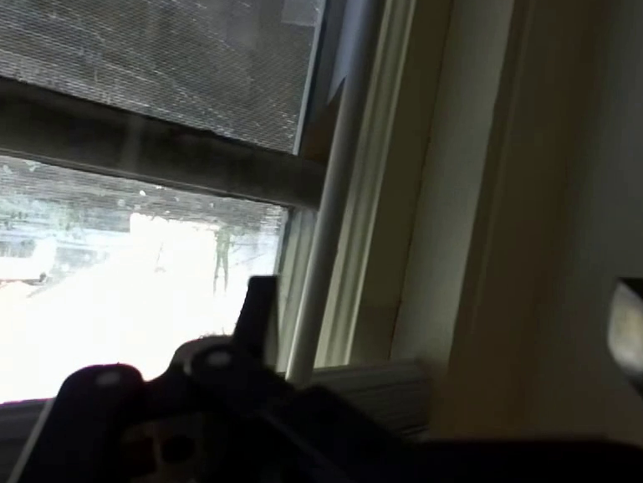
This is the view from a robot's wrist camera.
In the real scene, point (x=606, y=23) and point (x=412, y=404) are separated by 29 cm, point to point.
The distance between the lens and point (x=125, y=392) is 10 cm.
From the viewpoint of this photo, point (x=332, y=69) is 42 cm away.
